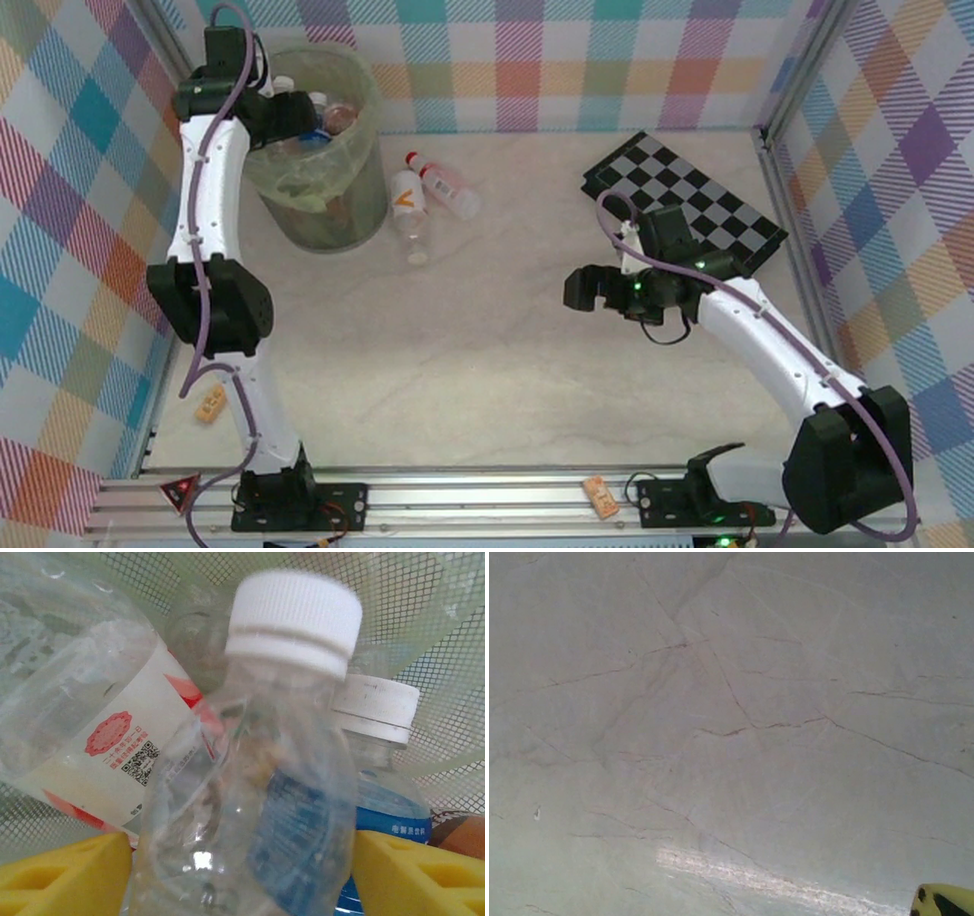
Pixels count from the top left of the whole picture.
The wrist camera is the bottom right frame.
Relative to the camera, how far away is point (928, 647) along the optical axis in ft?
0.621

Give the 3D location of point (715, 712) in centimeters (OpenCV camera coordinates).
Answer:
(-0.9, -1.1, 23.0)

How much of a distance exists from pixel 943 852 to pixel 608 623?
20.6 cm

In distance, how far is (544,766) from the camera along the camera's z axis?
283mm

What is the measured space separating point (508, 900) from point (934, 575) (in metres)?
0.336

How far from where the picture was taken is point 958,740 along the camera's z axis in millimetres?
188

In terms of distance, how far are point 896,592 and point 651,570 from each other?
12.5 centimetres

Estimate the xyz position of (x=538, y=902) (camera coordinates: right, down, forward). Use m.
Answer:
(-0.138, 0.120, 0.297)

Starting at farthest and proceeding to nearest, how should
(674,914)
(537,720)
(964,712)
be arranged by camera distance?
(537,720)
(674,914)
(964,712)

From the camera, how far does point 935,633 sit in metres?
0.188

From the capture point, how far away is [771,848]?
22.4 centimetres

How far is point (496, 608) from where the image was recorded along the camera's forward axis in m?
0.288

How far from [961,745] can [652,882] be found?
0.579 ft

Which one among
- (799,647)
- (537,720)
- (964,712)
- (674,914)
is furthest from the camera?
(537,720)

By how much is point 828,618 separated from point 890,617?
0.026 meters

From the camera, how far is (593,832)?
0.270m

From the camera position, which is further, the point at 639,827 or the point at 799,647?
the point at 639,827

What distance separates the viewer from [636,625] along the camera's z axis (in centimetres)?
24.4

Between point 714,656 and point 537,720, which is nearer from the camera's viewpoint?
point 714,656

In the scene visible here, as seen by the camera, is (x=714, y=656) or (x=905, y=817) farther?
(x=714, y=656)

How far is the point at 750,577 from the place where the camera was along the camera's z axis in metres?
0.216

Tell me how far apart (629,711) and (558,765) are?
6.8cm

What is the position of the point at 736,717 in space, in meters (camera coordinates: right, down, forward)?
(0.002, -0.008, 0.226)
